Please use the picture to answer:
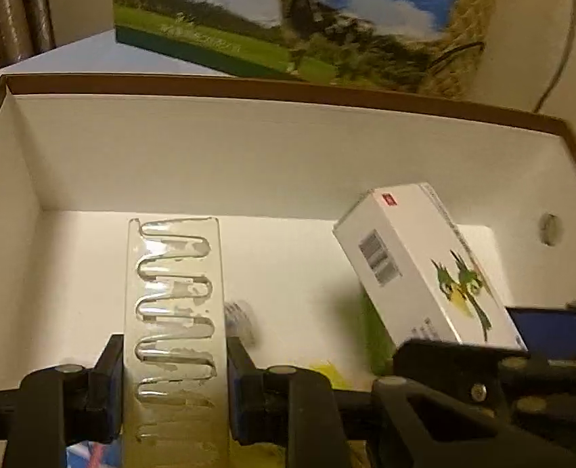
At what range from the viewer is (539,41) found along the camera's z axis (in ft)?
2.36

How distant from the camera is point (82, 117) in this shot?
25.1 centimetres

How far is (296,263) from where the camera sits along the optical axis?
332mm

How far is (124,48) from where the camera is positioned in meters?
0.43

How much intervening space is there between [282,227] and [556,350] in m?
0.21

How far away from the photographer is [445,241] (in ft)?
0.60

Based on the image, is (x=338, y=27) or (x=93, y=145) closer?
(x=93, y=145)

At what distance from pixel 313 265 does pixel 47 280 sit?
0.17 m

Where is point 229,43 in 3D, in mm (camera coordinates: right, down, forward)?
(-44, -159, 401)

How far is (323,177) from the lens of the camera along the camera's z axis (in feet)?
1.04

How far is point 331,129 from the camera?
28.1 centimetres

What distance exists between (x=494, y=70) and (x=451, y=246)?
76.5 cm

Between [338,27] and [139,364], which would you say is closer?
[139,364]

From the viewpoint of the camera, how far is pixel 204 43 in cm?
40.8

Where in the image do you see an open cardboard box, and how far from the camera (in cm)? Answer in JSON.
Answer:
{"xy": [258, 147], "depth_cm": 28.8}

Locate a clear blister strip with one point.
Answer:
(177,324)

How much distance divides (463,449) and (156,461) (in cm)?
8.4

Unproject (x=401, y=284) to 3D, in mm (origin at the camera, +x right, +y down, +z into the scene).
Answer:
(40, 17, 172)

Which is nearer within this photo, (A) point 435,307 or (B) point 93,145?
(A) point 435,307
